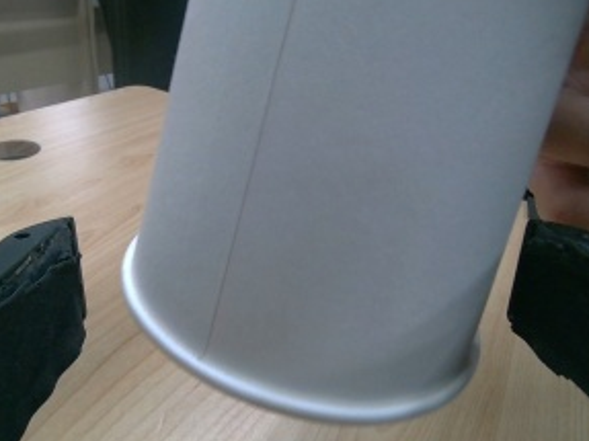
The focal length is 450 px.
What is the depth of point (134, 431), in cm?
19.2
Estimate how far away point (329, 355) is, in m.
0.085
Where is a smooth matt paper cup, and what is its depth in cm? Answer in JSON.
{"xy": [347, 187], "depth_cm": 7.6}
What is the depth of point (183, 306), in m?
0.090
